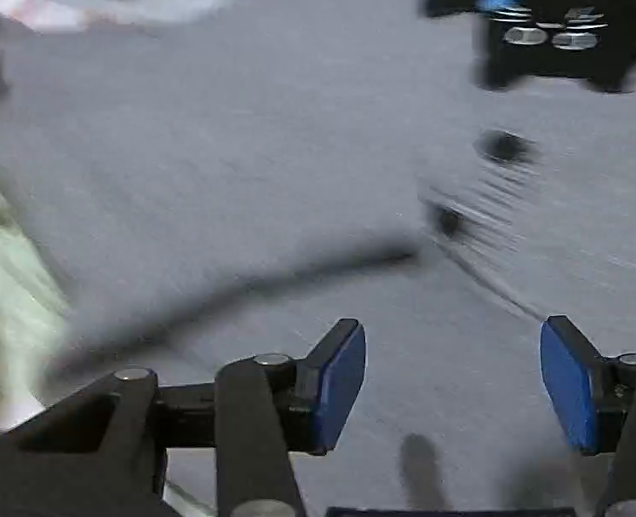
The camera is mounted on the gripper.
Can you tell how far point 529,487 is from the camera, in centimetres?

Roughly 18 cm.

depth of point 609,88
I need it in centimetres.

Point 609,88 sits about 26 cm away.

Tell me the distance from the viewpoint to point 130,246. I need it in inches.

Roughly 13 in.

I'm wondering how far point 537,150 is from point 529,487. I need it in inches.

Straight line: 6 in.

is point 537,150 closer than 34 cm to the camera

yes

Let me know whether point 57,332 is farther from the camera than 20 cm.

yes

